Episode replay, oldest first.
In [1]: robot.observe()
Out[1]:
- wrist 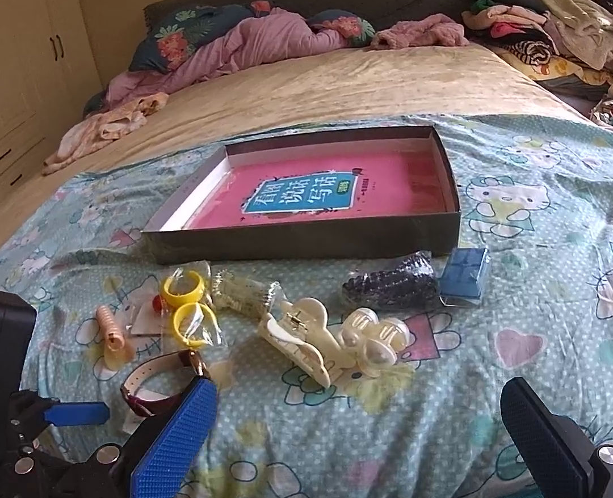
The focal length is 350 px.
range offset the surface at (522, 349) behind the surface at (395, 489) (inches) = 1
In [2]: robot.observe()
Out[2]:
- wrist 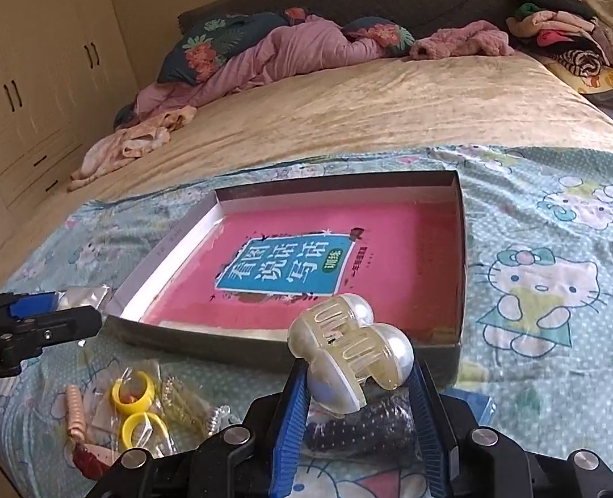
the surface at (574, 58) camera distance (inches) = 38
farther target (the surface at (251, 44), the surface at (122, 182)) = surface at (251, 44)
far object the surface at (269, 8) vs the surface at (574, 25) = surface at (269, 8)
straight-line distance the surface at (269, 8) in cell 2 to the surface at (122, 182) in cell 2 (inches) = 65
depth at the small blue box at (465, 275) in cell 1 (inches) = 9
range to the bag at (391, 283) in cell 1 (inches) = 10
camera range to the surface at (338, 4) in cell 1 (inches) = 66
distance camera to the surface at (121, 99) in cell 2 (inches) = 98
